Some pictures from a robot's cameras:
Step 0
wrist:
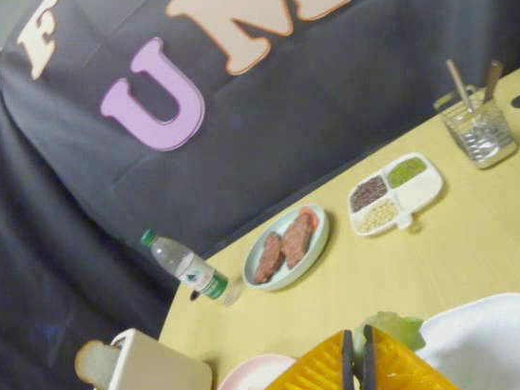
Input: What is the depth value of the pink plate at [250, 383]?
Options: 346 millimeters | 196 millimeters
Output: 346 millimeters
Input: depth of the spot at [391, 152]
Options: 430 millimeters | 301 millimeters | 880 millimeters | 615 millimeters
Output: 615 millimeters
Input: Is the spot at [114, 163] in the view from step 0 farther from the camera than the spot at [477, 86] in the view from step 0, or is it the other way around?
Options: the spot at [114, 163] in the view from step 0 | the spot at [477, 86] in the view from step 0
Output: the spot at [114, 163] in the view from step 0
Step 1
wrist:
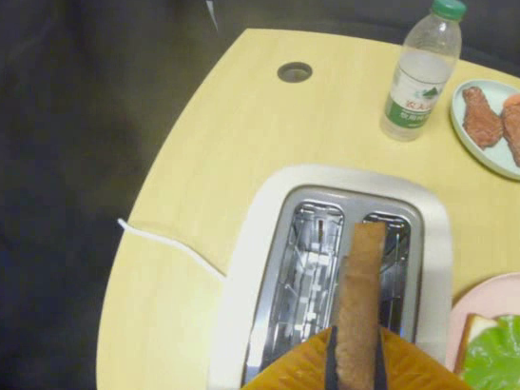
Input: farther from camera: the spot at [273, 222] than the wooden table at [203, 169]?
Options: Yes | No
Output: No
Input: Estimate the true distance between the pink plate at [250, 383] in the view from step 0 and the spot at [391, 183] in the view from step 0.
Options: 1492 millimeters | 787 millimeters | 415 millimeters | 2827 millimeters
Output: 415 millimeters
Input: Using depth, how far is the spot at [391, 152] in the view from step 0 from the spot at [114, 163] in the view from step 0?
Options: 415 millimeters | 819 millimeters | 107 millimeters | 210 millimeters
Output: 819 millimeters
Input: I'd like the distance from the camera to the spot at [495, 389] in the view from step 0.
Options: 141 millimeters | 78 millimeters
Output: 141 millimeters
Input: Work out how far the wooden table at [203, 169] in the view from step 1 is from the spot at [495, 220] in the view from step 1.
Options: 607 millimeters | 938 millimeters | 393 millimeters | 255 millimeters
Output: 393 millimeters
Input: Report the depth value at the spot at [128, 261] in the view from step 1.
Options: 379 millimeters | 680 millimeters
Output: 379 millimeters
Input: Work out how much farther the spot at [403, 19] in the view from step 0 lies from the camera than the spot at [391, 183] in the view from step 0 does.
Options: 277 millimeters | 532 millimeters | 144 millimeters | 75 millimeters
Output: 75 millimeters
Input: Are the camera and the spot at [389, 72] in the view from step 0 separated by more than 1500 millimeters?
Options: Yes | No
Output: No
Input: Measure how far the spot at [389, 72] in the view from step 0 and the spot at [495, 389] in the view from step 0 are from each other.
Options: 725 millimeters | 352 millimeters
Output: 725 millimeters
